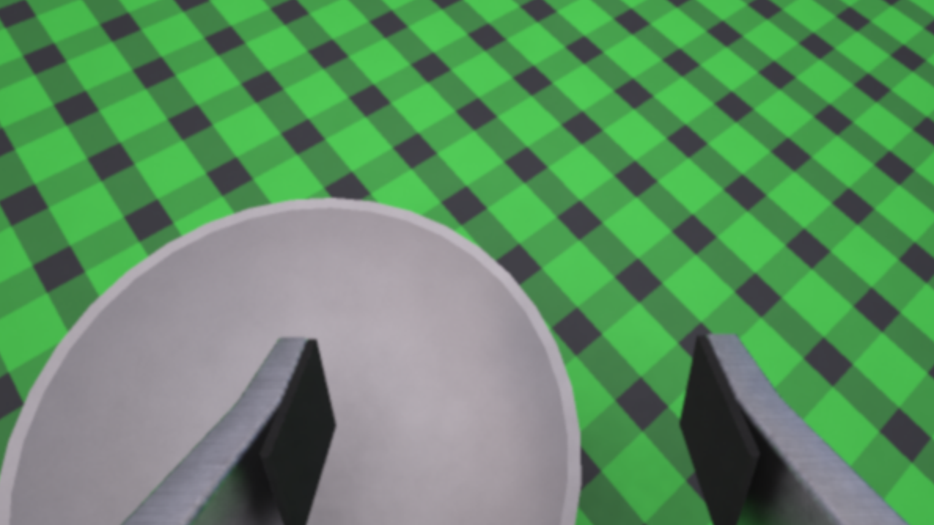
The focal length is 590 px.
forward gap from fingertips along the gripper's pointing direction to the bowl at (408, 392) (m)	0.031
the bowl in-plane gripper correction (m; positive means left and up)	(+0.026, -0.035)
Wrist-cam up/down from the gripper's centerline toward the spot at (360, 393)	down
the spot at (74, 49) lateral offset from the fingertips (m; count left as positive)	+0.154
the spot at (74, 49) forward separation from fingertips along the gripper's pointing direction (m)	0.128
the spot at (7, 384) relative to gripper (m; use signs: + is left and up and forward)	(+0.132, -0.031, +0.028)
